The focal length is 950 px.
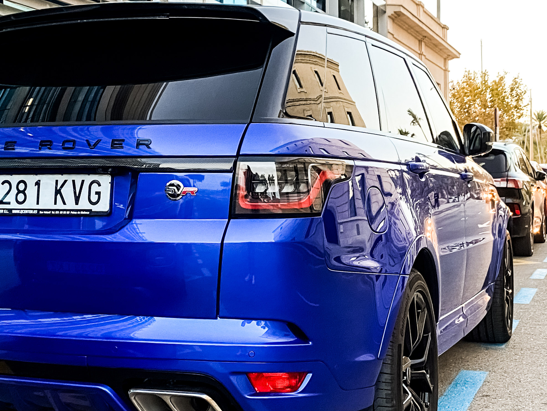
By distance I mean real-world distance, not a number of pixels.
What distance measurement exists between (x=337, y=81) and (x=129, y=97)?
865 mm

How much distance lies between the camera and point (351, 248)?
3.11 m

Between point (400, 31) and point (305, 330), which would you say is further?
point (400, 31)

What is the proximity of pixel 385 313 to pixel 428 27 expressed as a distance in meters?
36.9

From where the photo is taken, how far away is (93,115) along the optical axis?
3.09 meters

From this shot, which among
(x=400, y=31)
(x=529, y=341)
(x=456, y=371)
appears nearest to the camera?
(x=456, y=371)

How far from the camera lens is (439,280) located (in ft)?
13.6

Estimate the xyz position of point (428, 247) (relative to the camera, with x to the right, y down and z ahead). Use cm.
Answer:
(63, 17, 390)

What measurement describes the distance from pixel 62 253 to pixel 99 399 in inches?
18.6

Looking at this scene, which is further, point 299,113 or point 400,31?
point 400,31

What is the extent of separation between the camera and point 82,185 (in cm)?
300

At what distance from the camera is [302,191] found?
2.94 metres

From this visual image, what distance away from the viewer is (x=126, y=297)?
292cm

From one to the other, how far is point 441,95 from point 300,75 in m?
2.34

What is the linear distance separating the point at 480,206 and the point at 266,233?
2855 millimetres

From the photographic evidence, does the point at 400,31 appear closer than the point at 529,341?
No

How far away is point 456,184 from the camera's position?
189 inches

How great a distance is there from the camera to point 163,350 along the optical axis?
2859 mm

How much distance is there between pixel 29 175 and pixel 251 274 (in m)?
0.83

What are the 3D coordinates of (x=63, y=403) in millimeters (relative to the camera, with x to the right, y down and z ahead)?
(-680, 641, 3044)

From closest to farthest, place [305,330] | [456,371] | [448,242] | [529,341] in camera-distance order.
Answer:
[305,330] < [448,242] < [456,371] < [529,341]

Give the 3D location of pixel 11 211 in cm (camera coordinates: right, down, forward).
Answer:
(-86, 2, 308)

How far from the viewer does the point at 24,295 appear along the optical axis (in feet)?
9.95
